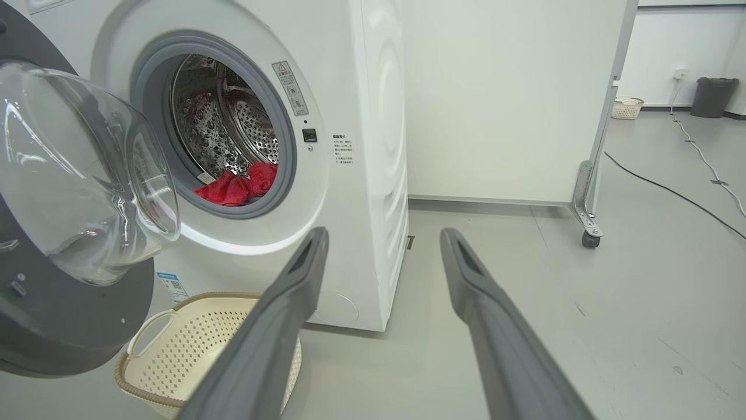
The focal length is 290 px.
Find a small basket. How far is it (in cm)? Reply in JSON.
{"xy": [159, 374], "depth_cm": 53.4}
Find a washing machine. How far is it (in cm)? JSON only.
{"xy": [263, 80], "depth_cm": 43.2}
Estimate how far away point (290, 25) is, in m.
0.375
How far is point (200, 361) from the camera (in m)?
0.623
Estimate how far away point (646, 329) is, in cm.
57.5
